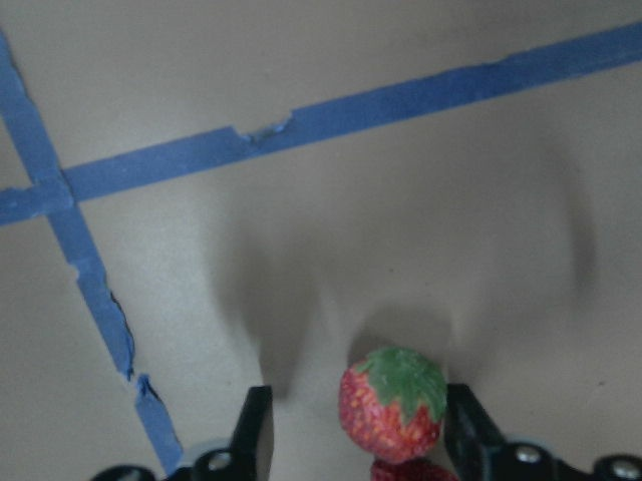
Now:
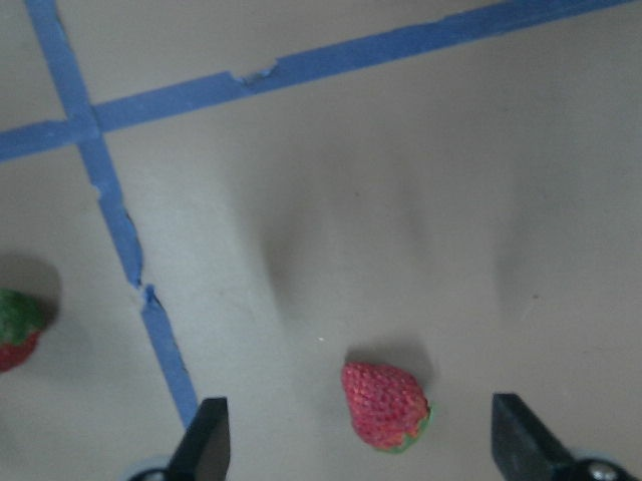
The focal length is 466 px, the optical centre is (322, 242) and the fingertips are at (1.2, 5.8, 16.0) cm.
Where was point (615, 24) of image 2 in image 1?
out of view
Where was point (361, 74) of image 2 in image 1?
[398, 128]
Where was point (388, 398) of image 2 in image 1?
out of view
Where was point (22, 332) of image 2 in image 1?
out of view
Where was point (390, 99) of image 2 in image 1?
[434, 158]
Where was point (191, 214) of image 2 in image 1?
[190, 294]
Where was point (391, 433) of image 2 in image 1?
out of view
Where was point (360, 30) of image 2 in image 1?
[399, 74]
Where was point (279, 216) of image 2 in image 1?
[296, 297]
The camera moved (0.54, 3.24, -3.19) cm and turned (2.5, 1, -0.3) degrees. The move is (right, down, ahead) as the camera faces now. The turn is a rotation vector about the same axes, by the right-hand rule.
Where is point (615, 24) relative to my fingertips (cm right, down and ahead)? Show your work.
Match in image 1: out of view, so can't triangulate
Estimated depth ~ 16.0 cm
Right of the camera = (x - centre x) * depth / focal length = (615 - 322) * 16.0 / 466 = 10.1 cm
Down from the camera = (y - centre y) * depth / focal length = (24 - 242) * 16.0 / 466 = -7.5 cm
Offset = (right, down, depth) - fingertips = (10.1, -7.5, 16.0) - (1.2, 5.8, 16.0) = (8.9, -13.3, 0.0) cm
Would closing now pinch that exact spot? no
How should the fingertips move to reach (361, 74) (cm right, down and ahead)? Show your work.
Match in image 1: (398, 128)
Lens distortion: small
Corrected for the turn = (398, 128) rotated by (-2.5, -1, 0.3) degrees = (390, 150)
Parallax in y = 150 - 74 = 76 px
Pixels from centre = 150 - 242 = -92 px
Depth = (focal length * move down - pixels from centre * move ahead) / parallax = (466 * 3.24 - (-92) * (-3.19)) / 76 = (1509.84 - 293.48) / 76 = 1216.36 / 76 = 16.0 cm
Right of the camera = (x - centre x) * depth / focal length = (361 - 322) * 16.0 / 466 = 1.3 cm
Down from the camera = (y - centre y) * depth / focal length = (74 - 242) * 16.0 / 466 = -5.8 cm
Offset = (right, down, depth) - fingertips = (1.3, -5.8, 16.0) - (1.2, 5.8, 16.0) = (0.1, -11.6, 0.0) cm
Would closing now pinch that exact spot? no
